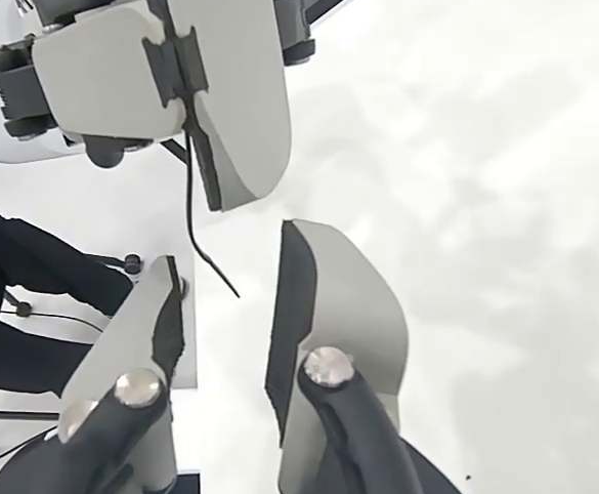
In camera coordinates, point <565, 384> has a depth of 22.6 cm.
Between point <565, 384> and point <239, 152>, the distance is 19.6 cm.
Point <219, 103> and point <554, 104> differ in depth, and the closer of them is point <219, 103>.
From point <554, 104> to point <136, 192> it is 138.6 cm.
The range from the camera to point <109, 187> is 160.1 cm.
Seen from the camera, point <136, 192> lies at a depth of 150.1 cm.
